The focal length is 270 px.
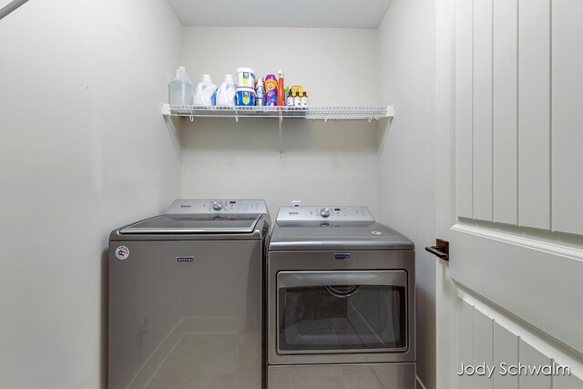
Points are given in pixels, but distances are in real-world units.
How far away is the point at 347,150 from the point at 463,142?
4.44 ft

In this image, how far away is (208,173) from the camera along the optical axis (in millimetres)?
2230

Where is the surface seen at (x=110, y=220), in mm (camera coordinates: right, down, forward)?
(-878, 128, 1334)

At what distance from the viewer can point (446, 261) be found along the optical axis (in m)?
1.03

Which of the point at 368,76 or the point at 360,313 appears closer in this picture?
the point at 360,313

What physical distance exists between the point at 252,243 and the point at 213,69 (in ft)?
5.20

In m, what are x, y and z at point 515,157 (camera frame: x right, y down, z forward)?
(0.59, -0.10, 0.72)

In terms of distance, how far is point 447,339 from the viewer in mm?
1037

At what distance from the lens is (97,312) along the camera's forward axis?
4.18ft

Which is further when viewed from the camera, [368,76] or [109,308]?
[368,76]

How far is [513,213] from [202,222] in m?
1.34

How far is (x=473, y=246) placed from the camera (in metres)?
0.88

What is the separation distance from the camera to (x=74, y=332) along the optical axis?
3.69 ft

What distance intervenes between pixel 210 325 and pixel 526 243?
126cm

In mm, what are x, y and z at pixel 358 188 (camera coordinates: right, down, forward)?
(554, -53, 2275)

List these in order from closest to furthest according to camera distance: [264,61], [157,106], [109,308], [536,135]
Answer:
[536,135]
[109,308]
[157,106]
[264,61]

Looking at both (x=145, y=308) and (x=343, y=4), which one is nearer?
(x=145, y=308)

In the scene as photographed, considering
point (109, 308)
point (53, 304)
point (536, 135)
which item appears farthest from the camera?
point (109, 308)

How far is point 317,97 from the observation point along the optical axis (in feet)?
7.38

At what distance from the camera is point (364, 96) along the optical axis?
7.41 ft

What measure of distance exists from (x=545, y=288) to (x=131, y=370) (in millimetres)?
1618

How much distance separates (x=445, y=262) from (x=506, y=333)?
0.31 metres

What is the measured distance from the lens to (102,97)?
126cm
